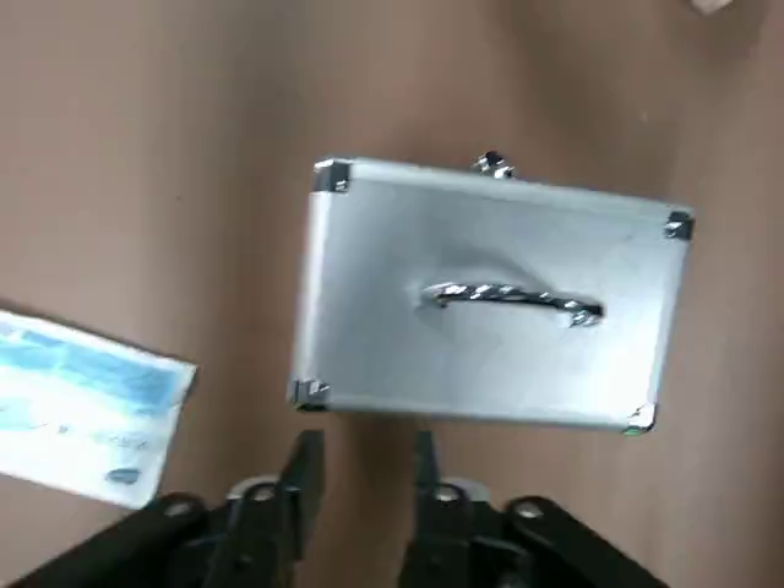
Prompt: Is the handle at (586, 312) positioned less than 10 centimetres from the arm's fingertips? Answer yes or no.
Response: No.

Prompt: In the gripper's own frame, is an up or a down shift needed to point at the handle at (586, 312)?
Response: Up.

